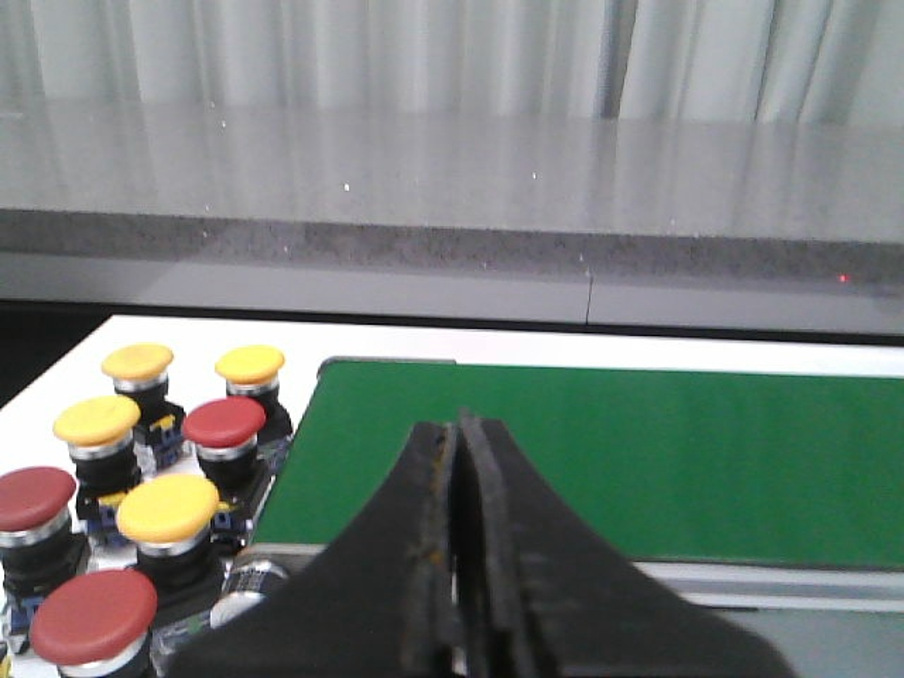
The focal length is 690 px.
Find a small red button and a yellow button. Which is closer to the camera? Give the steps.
Small red button: pixel (102, 610), depth ≈ 23.5 cm
Yellow button: pixel (167, 509), depth ≈ 28.2 cm
Compare the depths: 23.5 < 28.2
Closer: small red button
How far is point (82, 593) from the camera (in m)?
0.241
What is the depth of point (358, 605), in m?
0.063
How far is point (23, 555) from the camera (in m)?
0.285
